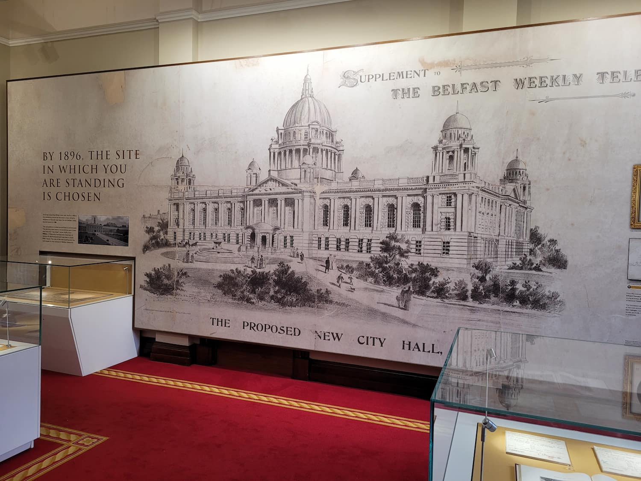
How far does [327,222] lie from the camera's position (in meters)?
5.08

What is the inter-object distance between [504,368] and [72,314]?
473 centimetres

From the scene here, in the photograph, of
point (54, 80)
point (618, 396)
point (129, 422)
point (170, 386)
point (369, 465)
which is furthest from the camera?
point (54, 80)

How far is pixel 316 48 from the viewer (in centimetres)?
540

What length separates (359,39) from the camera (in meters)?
5.33

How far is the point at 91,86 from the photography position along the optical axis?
243 inches

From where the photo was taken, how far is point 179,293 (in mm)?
5773

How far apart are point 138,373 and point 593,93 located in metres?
5.56

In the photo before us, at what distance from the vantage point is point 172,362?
5891 mm

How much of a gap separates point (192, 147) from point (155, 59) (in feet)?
5.41

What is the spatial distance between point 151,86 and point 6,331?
3546mm

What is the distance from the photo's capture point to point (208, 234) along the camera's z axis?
561 cm

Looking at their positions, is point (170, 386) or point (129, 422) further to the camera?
point (170, 386)

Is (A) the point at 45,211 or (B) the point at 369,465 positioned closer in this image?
(B) the point at 369,465

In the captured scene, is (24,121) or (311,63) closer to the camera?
(311,63)

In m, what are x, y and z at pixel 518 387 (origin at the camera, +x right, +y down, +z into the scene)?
(0.84, 0.62, 1.97)

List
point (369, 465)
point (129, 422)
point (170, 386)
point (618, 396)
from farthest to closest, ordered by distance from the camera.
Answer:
point (170, 386) > point (129, 422) > point (369, 465) > point (618, 396)

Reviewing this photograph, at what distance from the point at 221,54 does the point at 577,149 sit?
4.27 meters

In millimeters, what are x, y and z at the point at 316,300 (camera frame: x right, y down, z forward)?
(-49, 664, 5125)

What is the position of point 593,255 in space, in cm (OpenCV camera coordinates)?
(246, 14, 420)

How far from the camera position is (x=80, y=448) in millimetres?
3643

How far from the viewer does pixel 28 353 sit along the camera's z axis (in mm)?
3516

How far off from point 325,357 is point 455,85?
10.5 feet
